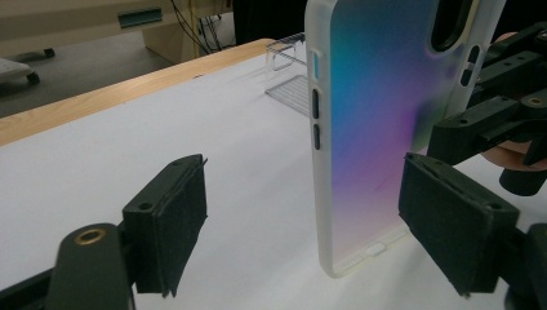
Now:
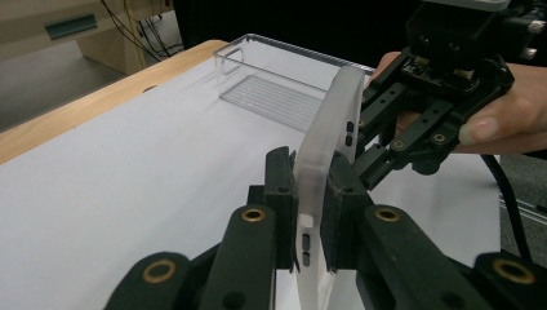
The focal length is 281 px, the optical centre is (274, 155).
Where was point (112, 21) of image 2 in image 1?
[176, 16]
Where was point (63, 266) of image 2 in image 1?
hidden
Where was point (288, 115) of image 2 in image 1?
hidden
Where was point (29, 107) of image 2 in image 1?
[92, 87]
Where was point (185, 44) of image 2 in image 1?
[238, 43]
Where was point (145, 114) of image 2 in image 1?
[190, 99]
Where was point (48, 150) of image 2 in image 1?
[97, 120]
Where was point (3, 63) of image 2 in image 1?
[79, 47]
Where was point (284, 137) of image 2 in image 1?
hidden
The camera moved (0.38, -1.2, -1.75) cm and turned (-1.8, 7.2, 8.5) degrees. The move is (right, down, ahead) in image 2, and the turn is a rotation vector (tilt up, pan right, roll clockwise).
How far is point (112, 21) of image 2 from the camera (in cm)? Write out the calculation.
Match in image 1: (176, 16)
Lens distortion: small
Corrected for the turn = (176, 16) rotated by (1.8, -7.2, -8.5) degrees = (110, 16)
Disparity in y = 16 − 21 = -5 px, too small to triangulate
Depth by eye ≈ 137.5 cm
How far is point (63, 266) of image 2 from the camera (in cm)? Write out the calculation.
Match in image 1: hidden, so can't triangulate
Depth by eye ≈ 23.9 cm
